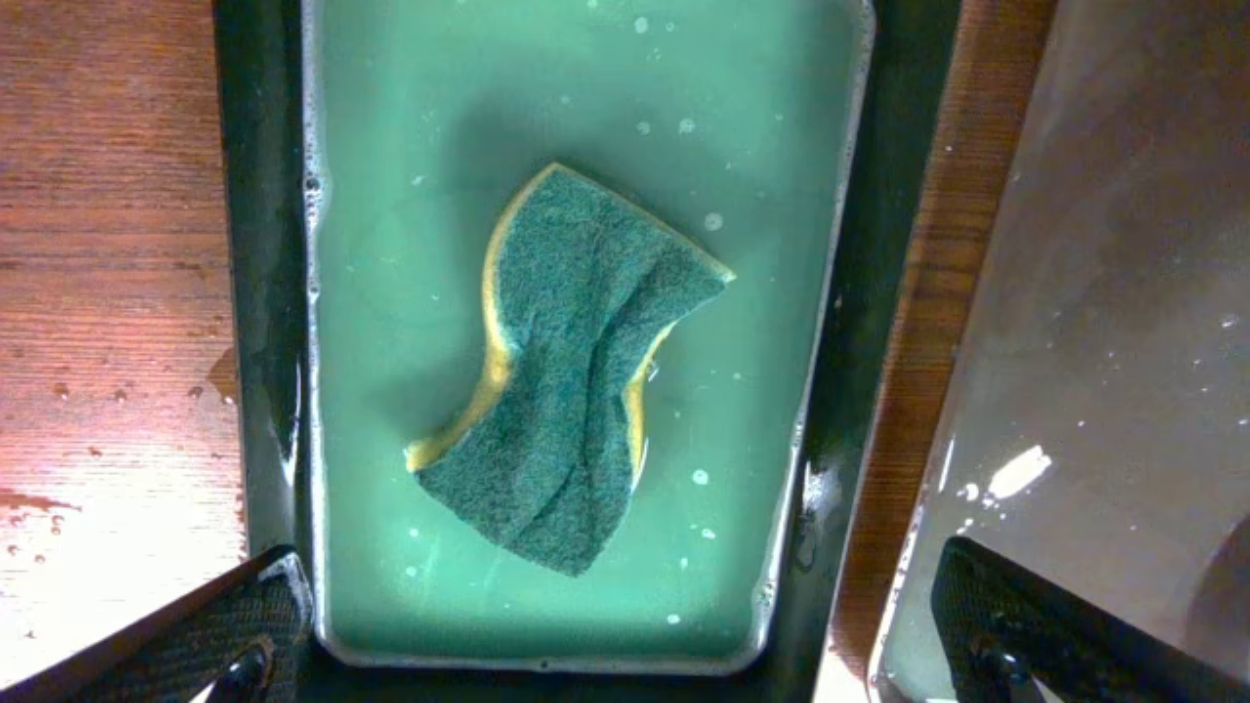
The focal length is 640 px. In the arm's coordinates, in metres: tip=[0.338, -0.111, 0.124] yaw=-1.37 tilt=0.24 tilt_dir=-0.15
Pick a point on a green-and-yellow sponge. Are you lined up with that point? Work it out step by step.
Green-and-yellow sponge: pixel (567, 372)
Going straight down, the gripper lands at: (598, 378)
Gap right in the image ≈ -0.010 m
Gap up in the image ≈ 0.002 m
Image right, in the arm's axes = (cos(yaw), sin(yaw)) = (cos(-1.37), sin(-1.37)) = (0.199, -0.980)
Image up, in the arm's axes = (-sin(yaw), cos(yaw)) = (0.980, 0.199)
Move = gap right × image right + gap up × image up = -0.010 × (0.199, -0.980) + 0.002 × (0.980, 0.199) = (0.000, 0.010) m
Target = tip + move = (0.338, -0.111) + (0.000, 0.010) = (0.338, -0.101) m
Distance to move = √(0.000² + 0.010²) = 0.010 m
Lined up (within 0.02 m)? 0.010 < 0.02, so yes
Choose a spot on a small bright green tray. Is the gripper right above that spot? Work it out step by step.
Small bright green tray: pixel (372, 118)
Going straight down, the gripper lands at: (598, 378)
Gap right in the image ≈ -0.070 m
Gap up in the image ≈ 0.081 m
Image right, in the arm's axes = (cos(yaw), sin(yaw)) = (cos(-1.37), sin(-1.37)) = (0.199, -0.980)
Image up, in the arm's axes = (-sin(yaw), cos(yaw)) = (0.980, 0.199)
Move = gap right × image right + gap up × image up = -0.070 × (0.199, -0.980) + 0.081 × (0.980, 0.199) = (0.065, 0.085) m
Target = tip + move = (0.338, -0.111) + (0.065, 0.085) = (0.403, -0.026) m
Distance to move = √(0.065² + 0.085²) = 0.107 m
Lined up (within 0.02 m)? 0.107 ≥ 0.02, so no
